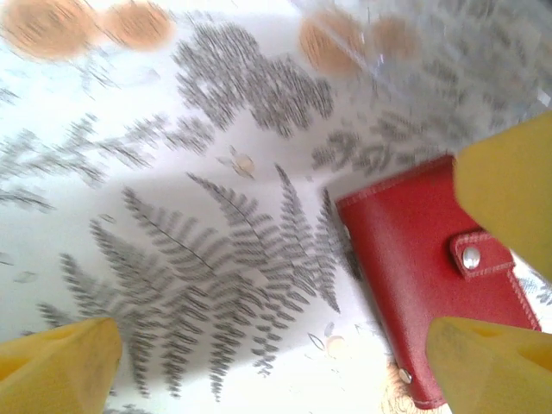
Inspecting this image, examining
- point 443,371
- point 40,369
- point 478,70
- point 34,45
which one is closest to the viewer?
point 40,369

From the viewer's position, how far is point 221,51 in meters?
0.178

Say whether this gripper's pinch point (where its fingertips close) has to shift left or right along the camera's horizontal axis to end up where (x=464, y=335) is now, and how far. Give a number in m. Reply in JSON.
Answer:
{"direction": "right", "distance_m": 0.042}

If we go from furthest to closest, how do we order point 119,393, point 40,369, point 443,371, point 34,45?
point 34,45
point 119,393
point 443,371
point 40,369

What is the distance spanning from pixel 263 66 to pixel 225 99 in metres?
0.029

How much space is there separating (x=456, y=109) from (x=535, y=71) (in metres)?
0.075

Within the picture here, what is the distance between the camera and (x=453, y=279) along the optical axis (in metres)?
0.160

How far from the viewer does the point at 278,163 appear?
0.564ft

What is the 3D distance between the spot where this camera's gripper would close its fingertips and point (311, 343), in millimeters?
72

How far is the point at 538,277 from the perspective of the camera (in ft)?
0.631

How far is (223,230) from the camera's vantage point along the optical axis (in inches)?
6.28

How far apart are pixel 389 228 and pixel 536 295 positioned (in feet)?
0.356

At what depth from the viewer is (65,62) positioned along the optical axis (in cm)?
15.9

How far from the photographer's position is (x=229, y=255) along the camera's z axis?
0.158m

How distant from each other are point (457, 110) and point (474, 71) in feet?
0.112

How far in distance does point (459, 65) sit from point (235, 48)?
0.465ft

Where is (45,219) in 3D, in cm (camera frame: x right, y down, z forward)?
(-10.1, 0.5, 14.4)

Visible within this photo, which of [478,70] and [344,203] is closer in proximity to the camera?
[344,203]

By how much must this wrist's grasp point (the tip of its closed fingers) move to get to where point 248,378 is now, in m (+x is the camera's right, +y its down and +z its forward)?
(-0.015, 0.042, 0.055)

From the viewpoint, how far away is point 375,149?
0.186m

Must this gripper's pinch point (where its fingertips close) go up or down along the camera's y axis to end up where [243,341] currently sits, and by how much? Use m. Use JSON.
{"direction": "down", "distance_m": 0.026}

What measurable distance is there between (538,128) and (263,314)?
0.128 m

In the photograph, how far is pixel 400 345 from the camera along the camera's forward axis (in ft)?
0.507

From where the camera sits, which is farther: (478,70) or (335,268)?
(478,70)

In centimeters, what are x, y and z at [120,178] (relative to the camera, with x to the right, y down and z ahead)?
(-7.3, -1.3, 15.4)

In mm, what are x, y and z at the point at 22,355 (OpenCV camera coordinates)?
(-54, 31, 71)
